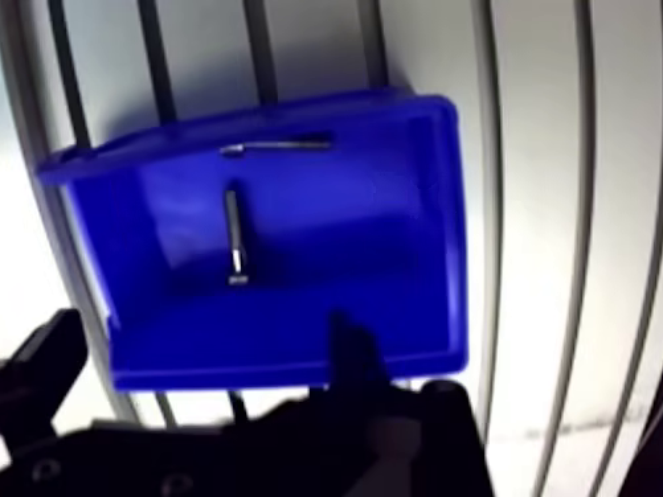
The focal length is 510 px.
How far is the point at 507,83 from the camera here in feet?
0.698

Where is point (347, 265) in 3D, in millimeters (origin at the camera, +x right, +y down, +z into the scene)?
(8, 8, 250)

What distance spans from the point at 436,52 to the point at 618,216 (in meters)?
0.127

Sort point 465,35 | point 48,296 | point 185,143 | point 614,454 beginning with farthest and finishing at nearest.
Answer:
point 614,454 > point 48,296 > point 465,35 > point 185,143

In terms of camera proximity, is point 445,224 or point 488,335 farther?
point 488,335

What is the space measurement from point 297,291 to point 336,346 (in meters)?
0.110

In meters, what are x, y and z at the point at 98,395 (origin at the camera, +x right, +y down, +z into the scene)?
(-0.147, 0.094, 0.288)

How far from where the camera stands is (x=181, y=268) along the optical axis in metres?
0.256

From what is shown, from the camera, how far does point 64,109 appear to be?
0.742 feet

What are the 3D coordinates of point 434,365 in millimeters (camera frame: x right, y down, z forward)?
(40, 44, 188)

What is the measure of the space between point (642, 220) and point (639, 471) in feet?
6.455

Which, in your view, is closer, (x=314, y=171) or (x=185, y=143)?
(x=185, y=143)

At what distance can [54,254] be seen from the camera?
248 mm

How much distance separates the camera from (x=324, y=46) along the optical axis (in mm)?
211

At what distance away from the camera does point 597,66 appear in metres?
0.205

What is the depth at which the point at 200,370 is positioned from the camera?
0.199m

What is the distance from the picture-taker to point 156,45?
0.217 metres

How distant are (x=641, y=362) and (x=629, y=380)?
0.017 meters

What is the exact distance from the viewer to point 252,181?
235 mm

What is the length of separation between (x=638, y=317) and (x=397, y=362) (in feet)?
0.558

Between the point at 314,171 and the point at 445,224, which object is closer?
the point at 445,224

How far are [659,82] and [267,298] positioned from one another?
227mm

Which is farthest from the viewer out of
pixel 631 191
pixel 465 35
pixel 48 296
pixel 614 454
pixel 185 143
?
pixel 614 454
